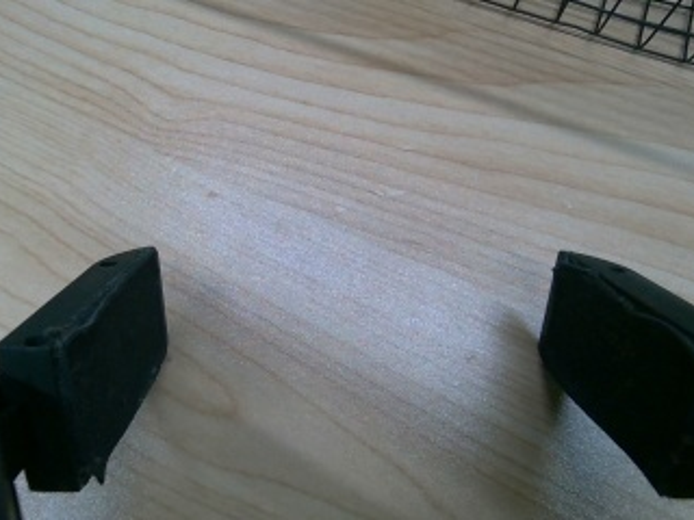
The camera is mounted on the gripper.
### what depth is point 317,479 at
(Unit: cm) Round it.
Looks like 9 centimeters.

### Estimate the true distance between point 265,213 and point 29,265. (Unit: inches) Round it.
Somewhere around 2 inches.

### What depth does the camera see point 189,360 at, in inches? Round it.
Somewhere near 4 inches.

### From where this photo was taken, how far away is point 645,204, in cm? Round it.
Depth: 12 centimeters.

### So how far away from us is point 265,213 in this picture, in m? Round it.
The depth is 0.12 meters.

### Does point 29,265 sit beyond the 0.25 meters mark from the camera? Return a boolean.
False

